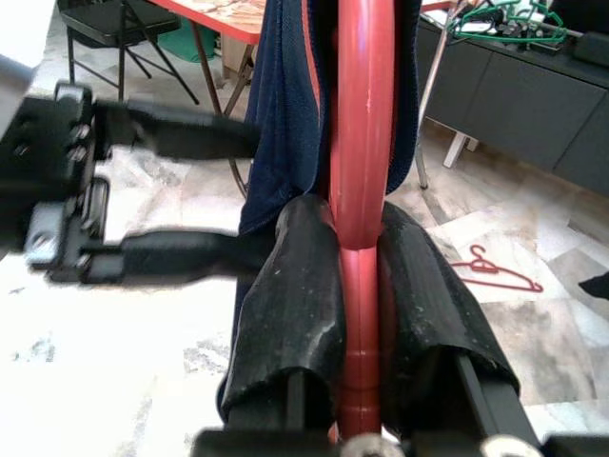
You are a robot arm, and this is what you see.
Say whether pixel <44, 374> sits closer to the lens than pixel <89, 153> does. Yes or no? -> no
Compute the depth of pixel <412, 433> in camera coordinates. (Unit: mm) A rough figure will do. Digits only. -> 65
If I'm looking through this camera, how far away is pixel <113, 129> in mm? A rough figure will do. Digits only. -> 173
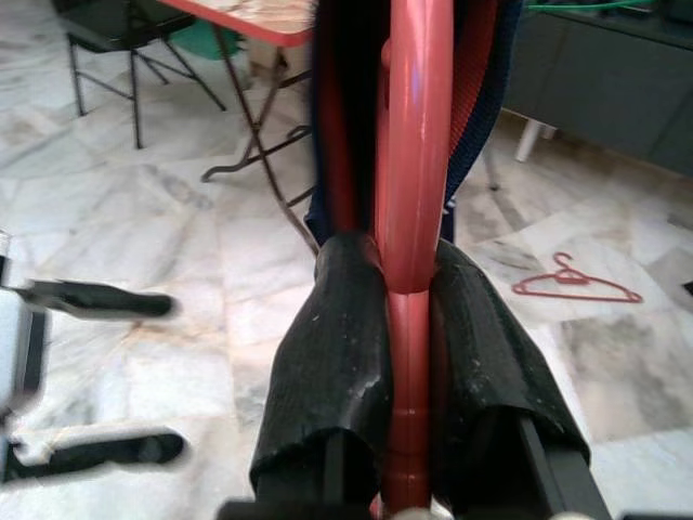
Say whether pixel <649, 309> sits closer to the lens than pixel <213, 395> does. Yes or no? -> no
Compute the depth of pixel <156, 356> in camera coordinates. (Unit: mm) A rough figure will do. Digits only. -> 1045
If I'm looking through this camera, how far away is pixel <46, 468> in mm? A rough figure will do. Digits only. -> 208
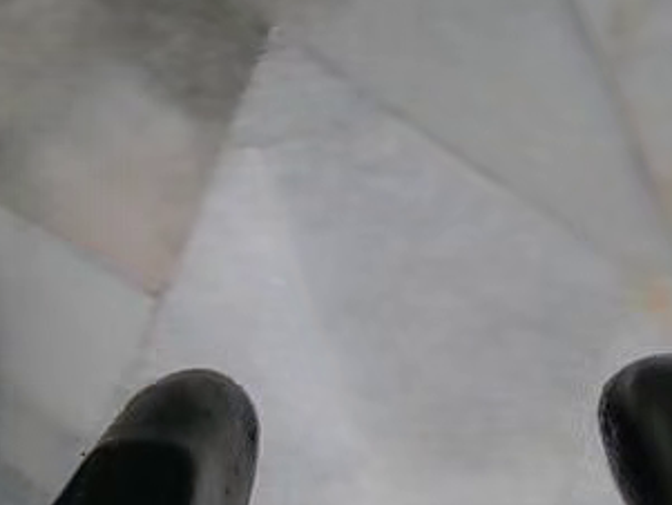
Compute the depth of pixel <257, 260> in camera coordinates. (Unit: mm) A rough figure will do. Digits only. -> 684
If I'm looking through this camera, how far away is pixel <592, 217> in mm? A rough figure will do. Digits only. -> 709
